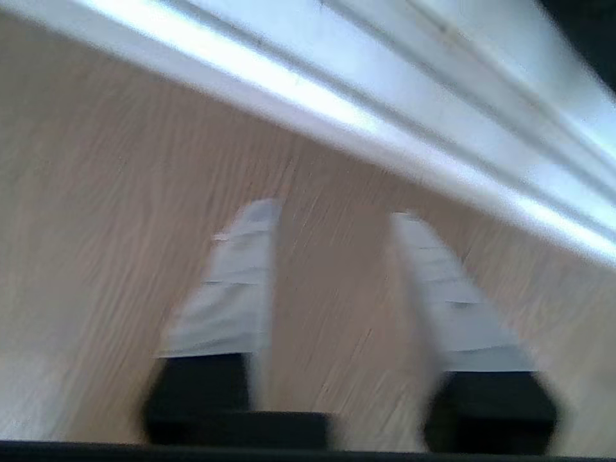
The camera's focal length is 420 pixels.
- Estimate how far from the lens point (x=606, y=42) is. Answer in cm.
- Point (x=606, y=42) sits about 28.4 centimetres away.
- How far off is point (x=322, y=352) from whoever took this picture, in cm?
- The camera is 48.4 centimetres from point (x=322, y=352).
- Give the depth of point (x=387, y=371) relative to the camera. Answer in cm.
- Approximately 56.6 centimetres.
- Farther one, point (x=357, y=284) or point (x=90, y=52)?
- It's point (x=357, y=284).
